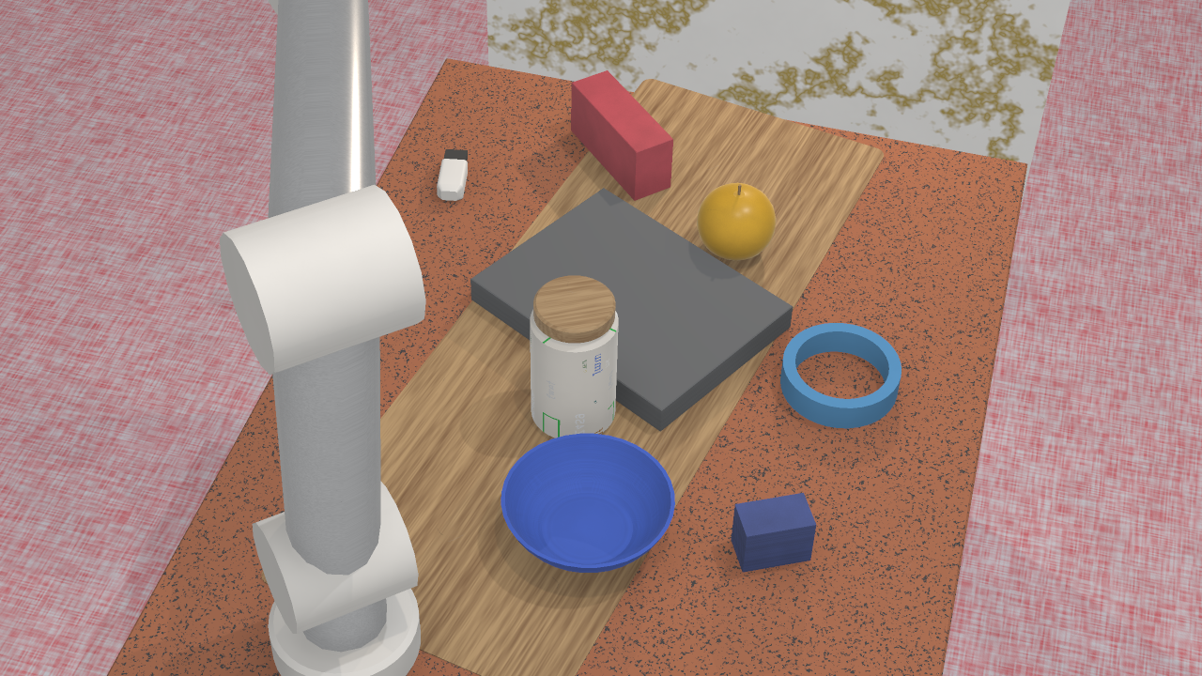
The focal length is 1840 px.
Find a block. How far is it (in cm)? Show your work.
Location: (622, 135)
Endpoints: (574, 81), (669, 187)
Size in pixels = √((669 − 574)² + (187 − 81)²) = 142 px
True size ≈ 13.2 cm
Distance from the camera = focal length × true size ÷ size in pixels = 1840 × 13.2 ÷ 142 = 171.0 cm
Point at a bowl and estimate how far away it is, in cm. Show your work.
Location: (588, 502)
Endpoints: (501, 503), (674, 503)
Size in pixels = 674 − 501 = 173 px
True size ≈ 12.9 cm
Distance from the camera = focal length × true size ÷ size in pixels = 1840 × 12.9 ÷ 173 = 137.2 cm
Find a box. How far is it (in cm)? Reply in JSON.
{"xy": [657, 299], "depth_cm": 153.5}
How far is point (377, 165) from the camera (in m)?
2.773
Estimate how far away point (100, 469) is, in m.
2.342
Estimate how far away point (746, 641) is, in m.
1.327
